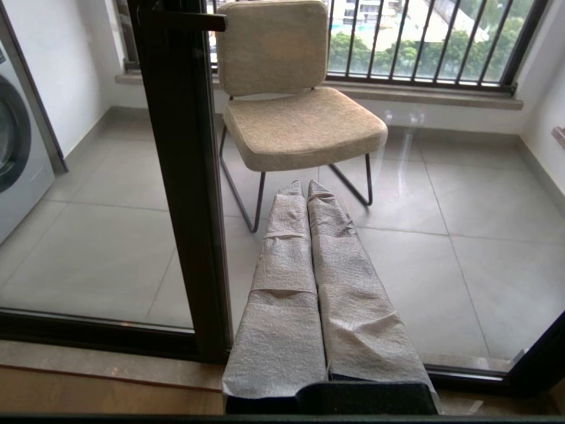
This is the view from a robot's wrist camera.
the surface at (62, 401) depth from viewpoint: 1.13 m
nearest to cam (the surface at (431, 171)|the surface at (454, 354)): the surface at (454, 354)
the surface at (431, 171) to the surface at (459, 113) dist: 0.44 m
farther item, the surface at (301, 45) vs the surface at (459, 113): the surface at (459, 113)
